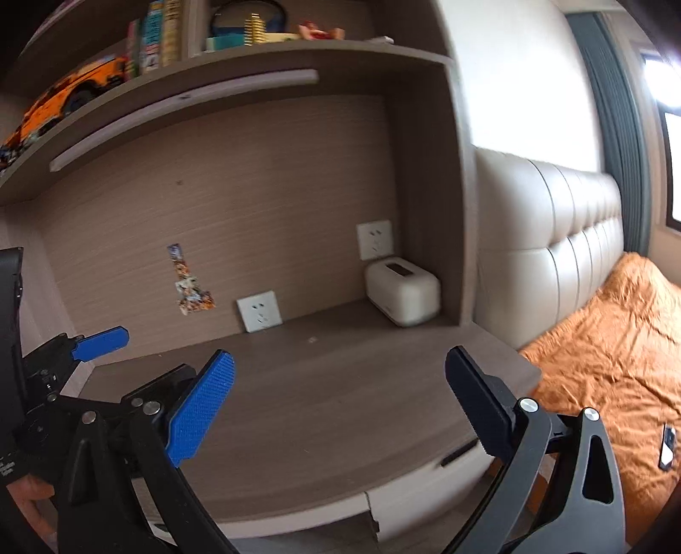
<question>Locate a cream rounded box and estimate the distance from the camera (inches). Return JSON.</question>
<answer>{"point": [402, 292], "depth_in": 18.9}</answer>
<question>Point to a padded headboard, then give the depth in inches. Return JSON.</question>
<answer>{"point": [553, 239], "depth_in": 23.7}</answer>
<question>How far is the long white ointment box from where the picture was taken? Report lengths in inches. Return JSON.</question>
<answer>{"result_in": null}</answer>
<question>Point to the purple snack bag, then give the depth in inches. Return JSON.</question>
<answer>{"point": null, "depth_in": null}</answer>
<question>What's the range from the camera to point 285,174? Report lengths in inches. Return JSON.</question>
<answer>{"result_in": 19.3}</answer>
